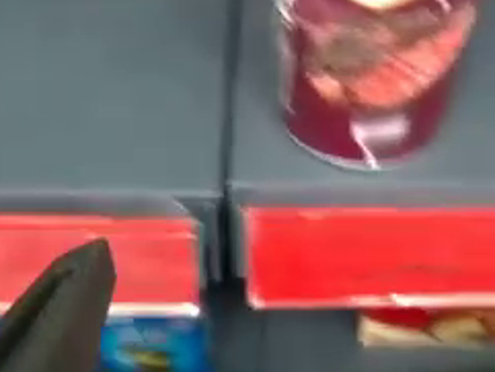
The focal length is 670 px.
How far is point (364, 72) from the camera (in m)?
0.214
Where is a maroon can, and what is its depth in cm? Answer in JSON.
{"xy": [372, 29], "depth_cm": 20.2}
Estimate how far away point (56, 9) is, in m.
0.298
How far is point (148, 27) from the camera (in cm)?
29.3
